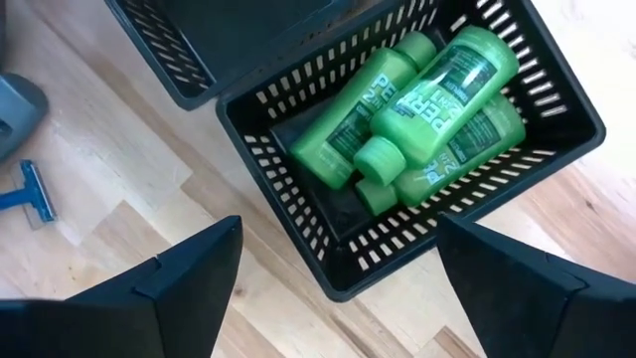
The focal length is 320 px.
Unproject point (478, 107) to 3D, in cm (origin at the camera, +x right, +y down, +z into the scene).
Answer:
(8.1, -3.6, 16.1)

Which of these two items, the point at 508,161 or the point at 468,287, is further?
the point at 508,161

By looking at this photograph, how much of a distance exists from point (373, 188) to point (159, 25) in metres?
0.154

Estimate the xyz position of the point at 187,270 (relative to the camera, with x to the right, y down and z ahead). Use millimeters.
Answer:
(-27, 20, 69)

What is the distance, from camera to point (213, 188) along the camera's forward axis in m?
0.204

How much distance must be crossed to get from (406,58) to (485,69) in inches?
1.59

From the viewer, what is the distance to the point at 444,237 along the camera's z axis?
0.103m

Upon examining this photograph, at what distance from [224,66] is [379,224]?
0.450 feet

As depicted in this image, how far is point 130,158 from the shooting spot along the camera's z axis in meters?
0.204

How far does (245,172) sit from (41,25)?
6.27 inches

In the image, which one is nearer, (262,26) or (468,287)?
(468,287)

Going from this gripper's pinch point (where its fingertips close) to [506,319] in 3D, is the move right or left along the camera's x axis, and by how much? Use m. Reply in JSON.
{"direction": "right", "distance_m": 0.034}

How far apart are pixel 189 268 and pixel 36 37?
0.228 m

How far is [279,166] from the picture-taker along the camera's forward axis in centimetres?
18.5

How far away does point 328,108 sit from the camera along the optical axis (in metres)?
0.177

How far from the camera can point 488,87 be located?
0.158m

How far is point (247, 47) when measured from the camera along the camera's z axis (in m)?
0.203

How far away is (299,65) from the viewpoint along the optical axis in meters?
0.156

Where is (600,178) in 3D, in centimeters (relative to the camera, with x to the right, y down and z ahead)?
(18.2, 0.0, 20.5)

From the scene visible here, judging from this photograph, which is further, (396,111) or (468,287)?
(396,111)

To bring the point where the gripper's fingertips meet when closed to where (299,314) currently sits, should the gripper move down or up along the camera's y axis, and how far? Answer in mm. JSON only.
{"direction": "down", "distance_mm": 68}

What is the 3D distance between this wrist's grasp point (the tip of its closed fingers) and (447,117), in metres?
0.081

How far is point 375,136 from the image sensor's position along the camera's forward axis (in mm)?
156

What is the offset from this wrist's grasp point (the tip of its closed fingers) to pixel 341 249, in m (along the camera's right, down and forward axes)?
(0.004, 0.023, 0.082)

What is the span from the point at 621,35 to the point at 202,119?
10.68 inches
